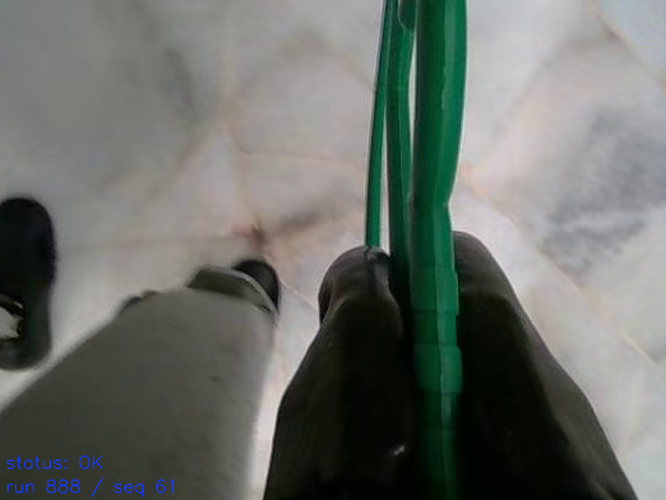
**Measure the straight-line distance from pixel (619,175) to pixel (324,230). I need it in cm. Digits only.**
36.1

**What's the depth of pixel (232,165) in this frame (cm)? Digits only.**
58.2

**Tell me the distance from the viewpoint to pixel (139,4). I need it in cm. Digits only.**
56.1

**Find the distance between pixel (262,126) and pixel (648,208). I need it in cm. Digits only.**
47.6

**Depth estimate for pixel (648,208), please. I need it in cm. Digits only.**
62.9

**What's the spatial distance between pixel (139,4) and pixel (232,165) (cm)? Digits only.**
19.5

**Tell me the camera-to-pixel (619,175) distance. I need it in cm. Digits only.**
62.0

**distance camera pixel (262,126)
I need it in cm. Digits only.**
58.1

